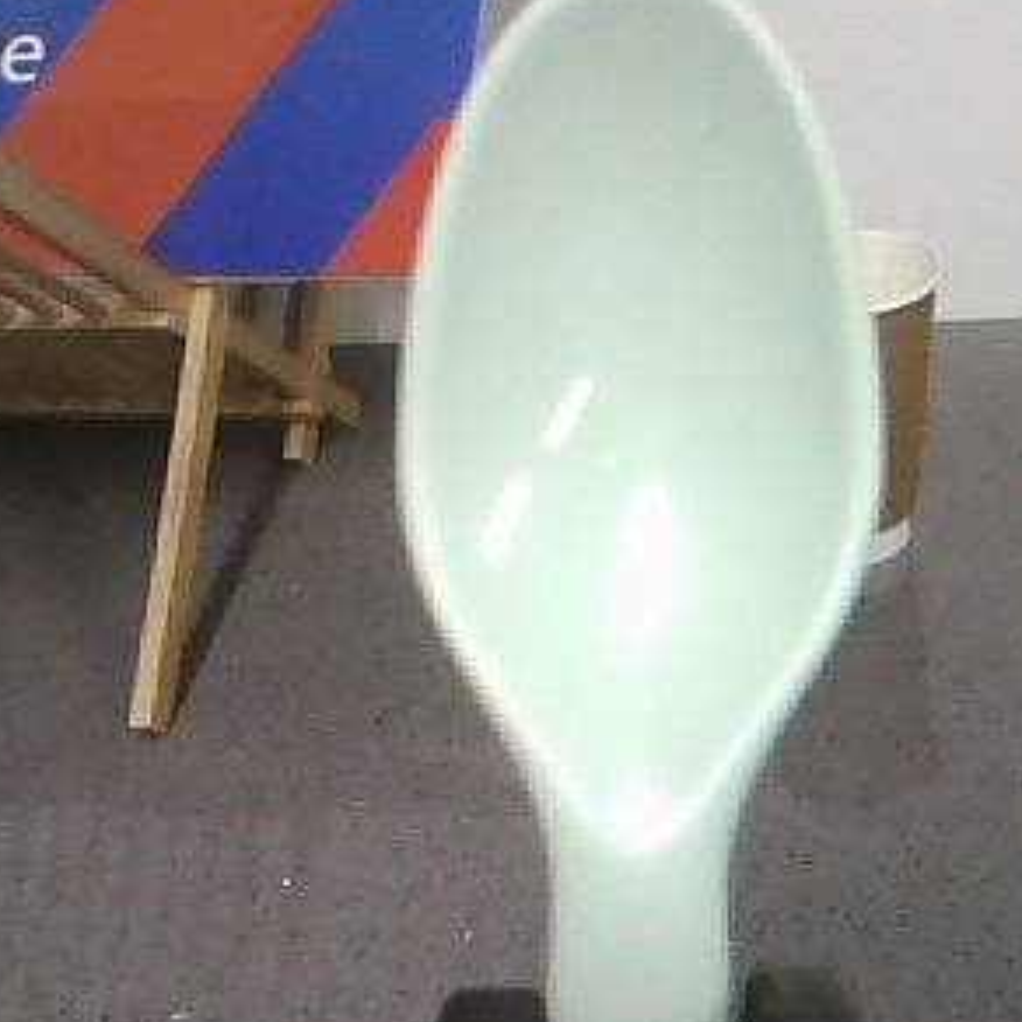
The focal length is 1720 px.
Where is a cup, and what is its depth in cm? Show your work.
Pixel: (901, 267)
Edges: (898, 231), (908, 539)
Size in pixels = √((908 - 898)² + (539 - 231)²) = 308 px
True size ≈ 13.9 cm
Distance from the camera = focal length × true size / size in pixels = 1720 × 13.9 / 308 = 77.6 cm
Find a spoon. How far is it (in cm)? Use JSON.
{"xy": [638, 372], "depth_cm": 13.8}
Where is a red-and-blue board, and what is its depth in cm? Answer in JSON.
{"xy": [232, 75], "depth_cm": 77.4}
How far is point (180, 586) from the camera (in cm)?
74.2
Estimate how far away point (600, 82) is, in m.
0.148
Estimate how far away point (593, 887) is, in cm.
11.5
